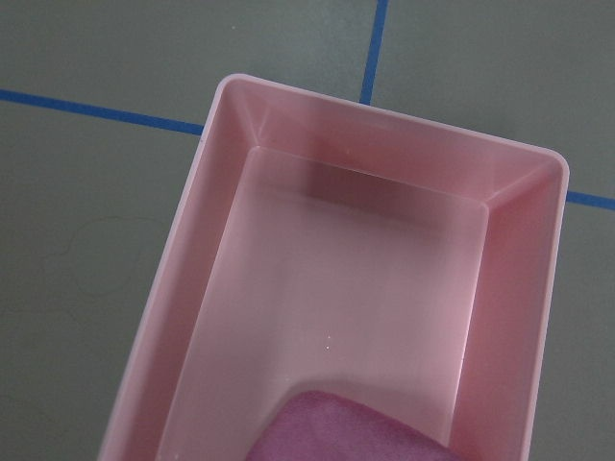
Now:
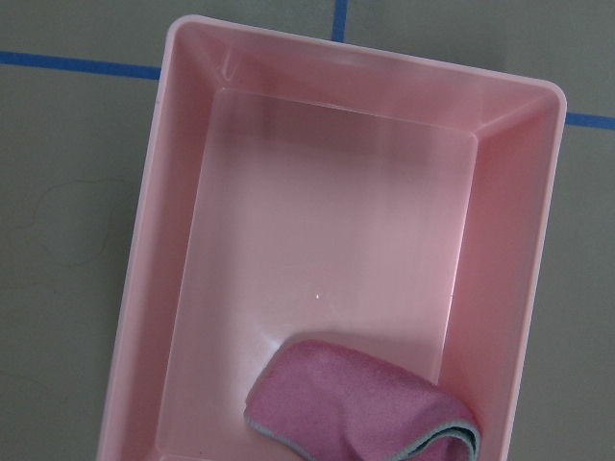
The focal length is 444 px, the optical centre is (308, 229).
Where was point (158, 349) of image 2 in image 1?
[167, 381]
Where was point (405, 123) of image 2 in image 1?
[421, 189]
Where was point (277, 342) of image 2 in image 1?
[284, 388]
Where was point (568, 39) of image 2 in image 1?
[573, 128]
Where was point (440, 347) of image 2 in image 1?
[450, 408]
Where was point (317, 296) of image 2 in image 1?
[328, 346]
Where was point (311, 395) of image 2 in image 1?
[314, 447]
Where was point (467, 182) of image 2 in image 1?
[479, 248]
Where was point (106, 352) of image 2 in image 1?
[113, 385]
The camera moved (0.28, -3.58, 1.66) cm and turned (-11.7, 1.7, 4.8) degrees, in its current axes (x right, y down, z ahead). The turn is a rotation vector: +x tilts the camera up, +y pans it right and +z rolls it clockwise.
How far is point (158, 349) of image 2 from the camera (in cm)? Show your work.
Match in image 1: (167, 381)
Lens distortion: small
Without the rotation = (167, 381) rotated by (11.7, -1.7, -4.8) degrees = (169, 297)
Shift in y = 297 − 349 = -52 px
Pixels from centre = 297 − 229 = 68 px
Depth = (focal length × move down − pixels from centre × move ahead) ÷ shift = (444 × (-3.58) − 68 × 1.66) ÷ (-52) = (-1589.52 − 112.88) ÷ (-52) = -1702.4 ÷ (-52) = 32.7 cm
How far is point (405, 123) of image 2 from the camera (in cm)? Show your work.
Match in image 1: (421, 189)
Lens distortion: small
Without the rotation = (421, 189) rotated by (11.7, -1.7, -4.8) degrees = (404, 86)
Shift in y = 86 − 123 = -37 px
Pixels from centre = 86 − 229 = -143 px
Depth = (focal length × move down − pixels from centre × move ahead) ÷ shift = (444 × (-3.58) − (-143) × 1.66) ÷ (-37) = (-1589.52 − (-237.38)) ÷ (-37) = -1352.14 ÷ (-37) = 36.5 cm
